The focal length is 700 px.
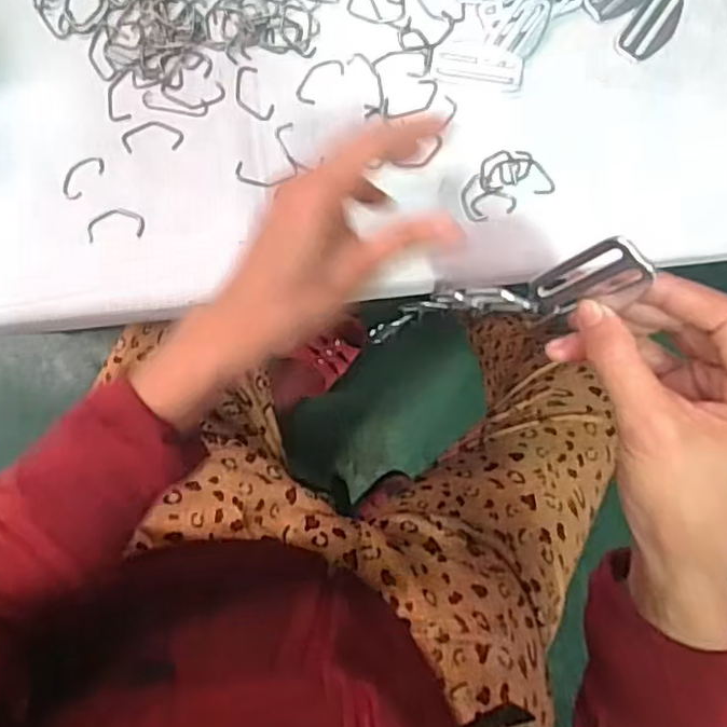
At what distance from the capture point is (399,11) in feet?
1.442

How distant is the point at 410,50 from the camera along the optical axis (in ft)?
1.451

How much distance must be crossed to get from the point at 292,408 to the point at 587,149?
0.840 m

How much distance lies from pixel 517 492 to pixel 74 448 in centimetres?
39.6

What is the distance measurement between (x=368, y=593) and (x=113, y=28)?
16.46 inches

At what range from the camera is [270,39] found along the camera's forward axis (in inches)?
16.87

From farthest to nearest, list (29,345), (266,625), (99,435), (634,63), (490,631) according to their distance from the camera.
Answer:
(29,345) > (490,631) > (634,63) > (266,625) > (99,435)

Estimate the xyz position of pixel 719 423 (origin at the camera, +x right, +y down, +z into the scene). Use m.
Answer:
(0.128, 0.018, 0.279)

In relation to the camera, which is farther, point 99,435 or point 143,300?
point 143,300

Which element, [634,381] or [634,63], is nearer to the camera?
[634,381]

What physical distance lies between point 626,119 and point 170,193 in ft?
1.013

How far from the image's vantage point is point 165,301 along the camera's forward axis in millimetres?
432

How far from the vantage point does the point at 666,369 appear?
31.9 centimetres

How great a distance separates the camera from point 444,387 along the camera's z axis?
1208 millimetres

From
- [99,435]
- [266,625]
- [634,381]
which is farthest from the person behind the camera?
[266,625]

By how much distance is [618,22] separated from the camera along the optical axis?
461mm

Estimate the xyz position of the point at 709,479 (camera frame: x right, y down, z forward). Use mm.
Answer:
(124, 38, 283)

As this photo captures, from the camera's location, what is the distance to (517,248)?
0.457 meters

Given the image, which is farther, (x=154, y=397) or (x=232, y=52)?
(x=232, y=52)

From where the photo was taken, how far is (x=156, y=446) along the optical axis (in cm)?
32.1

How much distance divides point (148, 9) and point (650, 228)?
36.1 cm

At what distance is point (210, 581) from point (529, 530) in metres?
0.269

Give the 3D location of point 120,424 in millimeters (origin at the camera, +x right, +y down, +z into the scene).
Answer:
(-112, 25, 318)
